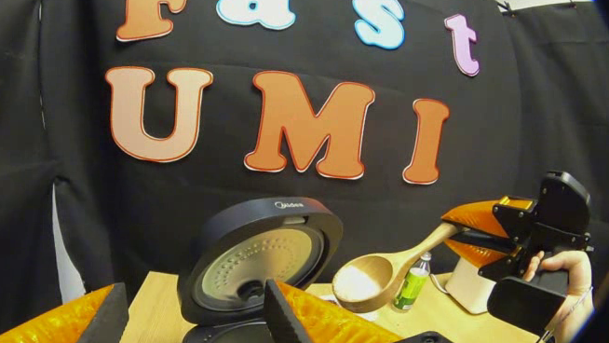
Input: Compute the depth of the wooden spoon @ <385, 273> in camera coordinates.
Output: 32.8 centimetres
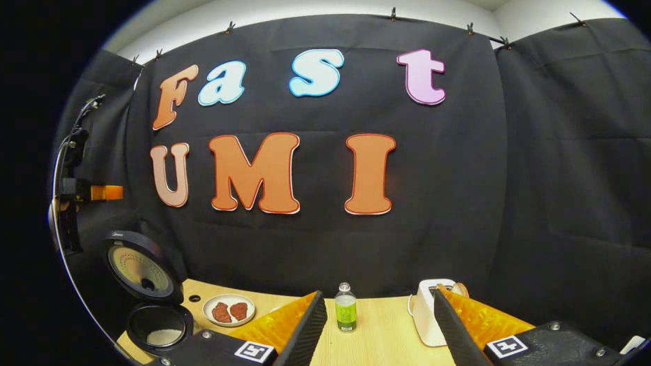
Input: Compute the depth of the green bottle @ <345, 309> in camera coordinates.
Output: 54.0 centimetres
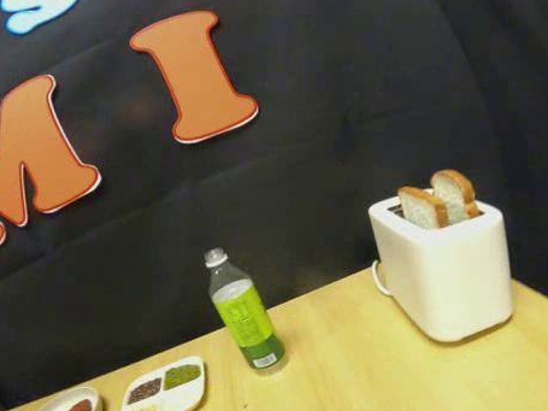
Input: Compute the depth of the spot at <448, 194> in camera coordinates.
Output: 43.0 centimetres
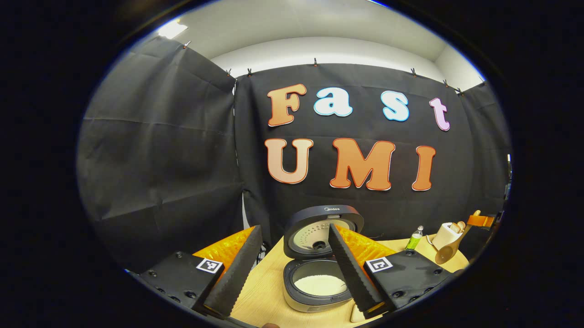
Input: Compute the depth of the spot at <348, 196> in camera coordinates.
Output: 79.5 centimetres
